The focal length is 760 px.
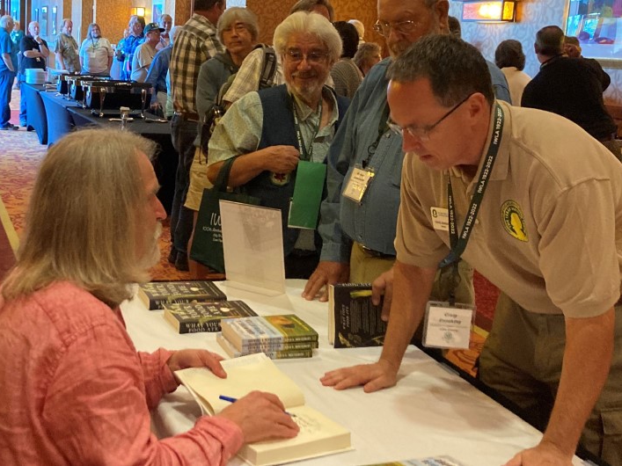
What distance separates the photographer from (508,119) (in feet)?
4.67

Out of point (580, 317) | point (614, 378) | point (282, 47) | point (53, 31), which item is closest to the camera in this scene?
point (580, 317)

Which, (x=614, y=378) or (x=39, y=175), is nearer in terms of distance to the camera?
(x=39, y=175)

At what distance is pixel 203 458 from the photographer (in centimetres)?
120

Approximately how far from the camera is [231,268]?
2298 mm

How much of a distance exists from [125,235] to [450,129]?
24.2 inches

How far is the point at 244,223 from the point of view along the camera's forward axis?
2224 millimetres

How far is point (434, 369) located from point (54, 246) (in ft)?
3.13

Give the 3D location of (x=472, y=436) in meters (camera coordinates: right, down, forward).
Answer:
(0.31, 0.38, 1.44)

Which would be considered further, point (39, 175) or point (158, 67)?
point (158, 67)

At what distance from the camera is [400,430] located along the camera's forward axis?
1450 millimetres

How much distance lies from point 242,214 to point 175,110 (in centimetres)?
279

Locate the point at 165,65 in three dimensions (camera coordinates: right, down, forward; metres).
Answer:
(-1.58, -1.82, 8.27)

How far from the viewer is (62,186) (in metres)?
1.17

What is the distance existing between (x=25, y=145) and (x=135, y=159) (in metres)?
10.3

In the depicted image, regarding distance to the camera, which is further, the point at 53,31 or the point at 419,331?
the point at 53,31

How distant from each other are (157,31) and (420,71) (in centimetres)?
982

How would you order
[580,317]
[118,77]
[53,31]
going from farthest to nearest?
[53,31] → [118,77] → [580,317]

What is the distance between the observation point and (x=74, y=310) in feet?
3.67

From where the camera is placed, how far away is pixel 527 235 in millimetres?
1424

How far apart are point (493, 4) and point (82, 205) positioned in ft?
23.1

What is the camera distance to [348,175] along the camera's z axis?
2186mm

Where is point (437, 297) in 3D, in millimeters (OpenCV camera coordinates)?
(342, 175, 2060)
